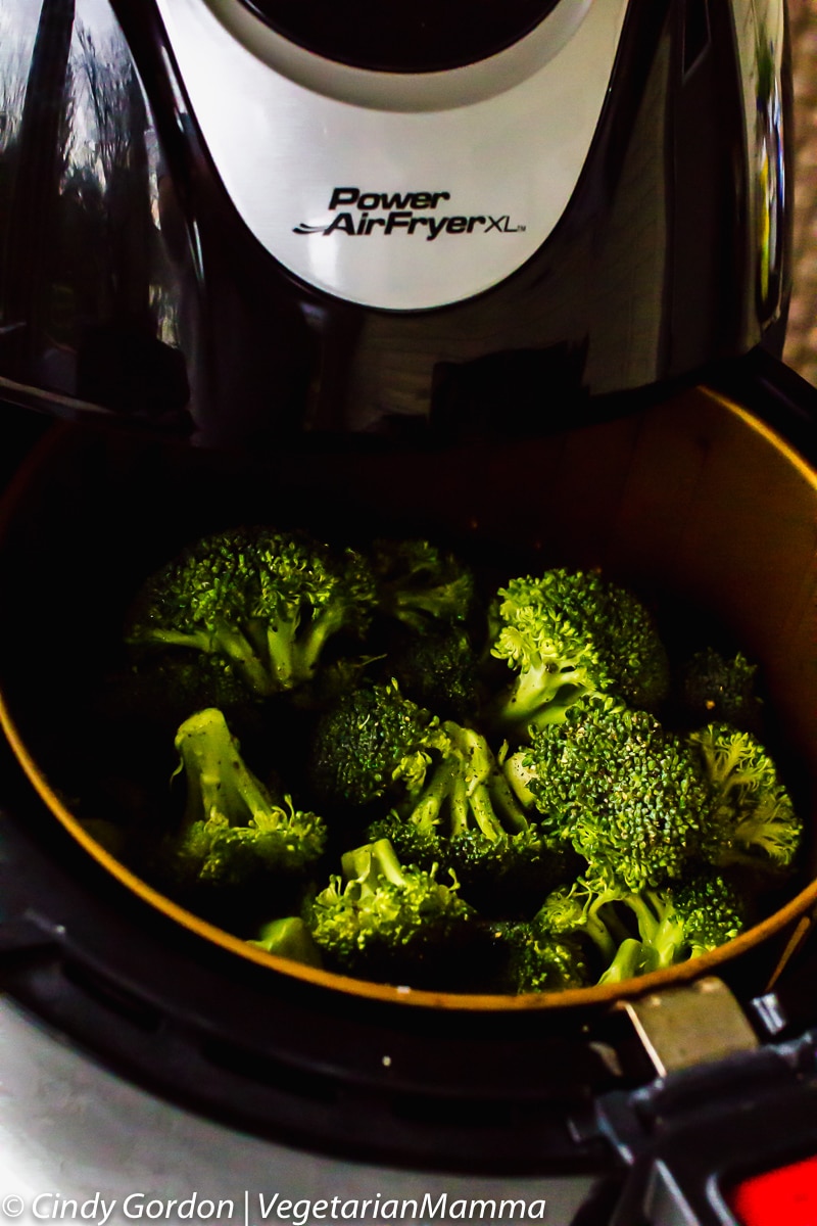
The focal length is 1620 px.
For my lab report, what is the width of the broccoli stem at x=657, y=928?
1.3 cm
